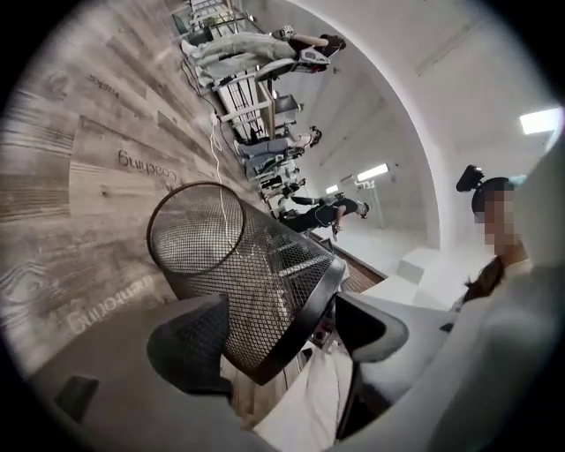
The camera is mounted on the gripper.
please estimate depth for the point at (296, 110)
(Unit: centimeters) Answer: It's about 189.2 centimeters away.
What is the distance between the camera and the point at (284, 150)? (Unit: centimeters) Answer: About 221.0 centimeters from the camera.
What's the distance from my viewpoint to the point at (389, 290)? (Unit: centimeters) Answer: That's 128.7 centimeters.
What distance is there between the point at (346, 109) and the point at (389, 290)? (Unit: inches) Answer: The distance is about 192.9 inches.
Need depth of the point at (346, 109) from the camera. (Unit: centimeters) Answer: About 316.8 centimeters from the camera.
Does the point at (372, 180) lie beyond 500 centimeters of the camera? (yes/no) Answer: No
